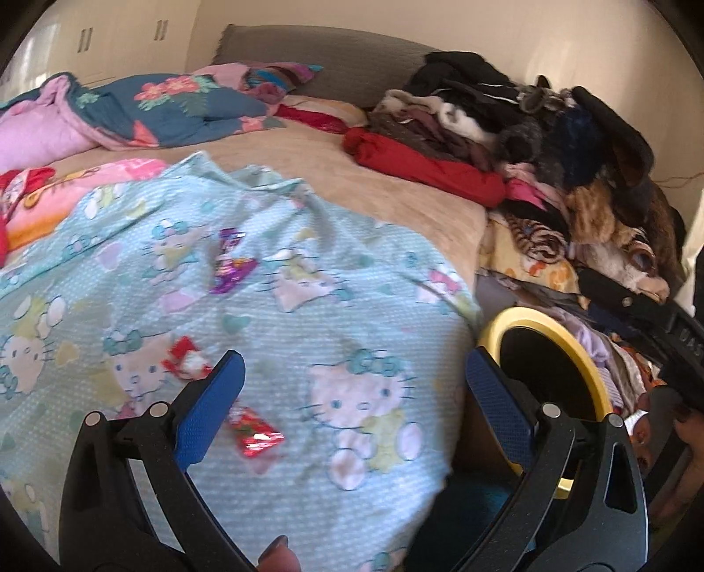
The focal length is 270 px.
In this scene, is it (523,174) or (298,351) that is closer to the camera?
(298,351)

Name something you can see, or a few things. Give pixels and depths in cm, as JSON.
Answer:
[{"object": "pillow", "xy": [154, 106], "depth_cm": 51.1}, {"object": "light-blue cartoon-cat sheet", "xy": [352, 308], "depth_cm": 29.1}, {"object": "red wrapper", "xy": [258, 434], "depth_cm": 15.6}, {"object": "red-and-white wrapper", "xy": [187, 363], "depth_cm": 17.8}, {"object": "purple wrapper", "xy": [231, 264], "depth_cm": 27.2}]

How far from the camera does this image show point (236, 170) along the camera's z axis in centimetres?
52.3

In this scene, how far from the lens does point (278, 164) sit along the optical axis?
611 mm

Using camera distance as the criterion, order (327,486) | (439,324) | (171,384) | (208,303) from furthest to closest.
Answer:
(439,324) → (208,303) → (171,384) → (327,486)

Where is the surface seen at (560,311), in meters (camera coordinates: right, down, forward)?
(0.680, 0.104, 0.684)

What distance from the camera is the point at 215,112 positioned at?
0.662 metres

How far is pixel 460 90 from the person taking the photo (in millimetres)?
768

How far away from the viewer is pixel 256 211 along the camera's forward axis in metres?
0.354

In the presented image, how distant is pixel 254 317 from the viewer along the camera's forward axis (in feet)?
0.826

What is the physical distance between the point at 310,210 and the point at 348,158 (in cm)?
46.8

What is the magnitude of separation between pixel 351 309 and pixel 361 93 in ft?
4.655

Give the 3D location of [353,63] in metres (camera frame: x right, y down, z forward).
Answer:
(0.008, -1.231, 1.176)

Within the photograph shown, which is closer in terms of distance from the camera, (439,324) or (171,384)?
(171,384)

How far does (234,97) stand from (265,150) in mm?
310

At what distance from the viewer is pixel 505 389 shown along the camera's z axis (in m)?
0.073

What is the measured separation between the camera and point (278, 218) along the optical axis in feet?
1.224

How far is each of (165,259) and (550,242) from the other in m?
0.970
